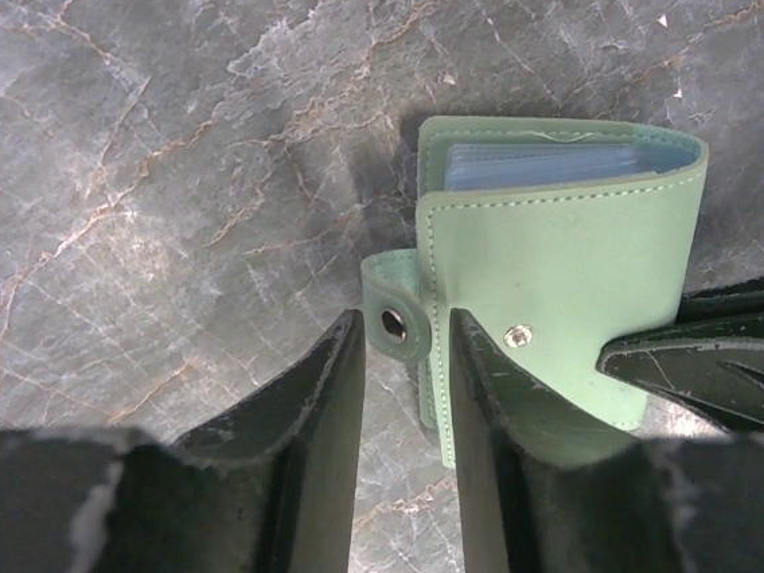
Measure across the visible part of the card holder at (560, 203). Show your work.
Actual span ≈ 9.3 cm
Edge pixels: (364, 261), (672, 319)
Apparent span = sqrt((672 - 364)^2 + (319 - 261)^2) = 313 px
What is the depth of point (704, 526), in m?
0.03
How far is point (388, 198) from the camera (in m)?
0.17
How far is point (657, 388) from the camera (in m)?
0.18
